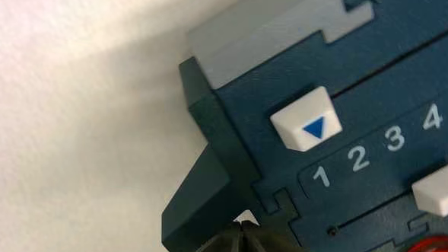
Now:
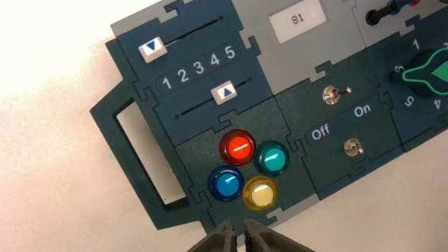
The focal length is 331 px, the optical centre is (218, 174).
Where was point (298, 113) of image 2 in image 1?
out of view
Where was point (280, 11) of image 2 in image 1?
out of view
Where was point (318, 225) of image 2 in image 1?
out of view
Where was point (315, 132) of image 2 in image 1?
out of view
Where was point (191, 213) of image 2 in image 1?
out of view
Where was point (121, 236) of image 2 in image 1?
out of view
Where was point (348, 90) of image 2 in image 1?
out of view
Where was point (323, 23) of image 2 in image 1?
out of view
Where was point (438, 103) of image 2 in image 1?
out of view
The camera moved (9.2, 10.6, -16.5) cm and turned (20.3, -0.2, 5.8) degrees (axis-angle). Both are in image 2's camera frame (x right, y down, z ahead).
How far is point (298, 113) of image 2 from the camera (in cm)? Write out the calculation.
Same point in image 1: out of view, so can't triangulate
Depth ≈ 30.2 cm
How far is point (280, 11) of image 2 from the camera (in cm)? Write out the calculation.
Same point in image 1: out of view, so can't triangulate
Depth ≈ 28.5 cm
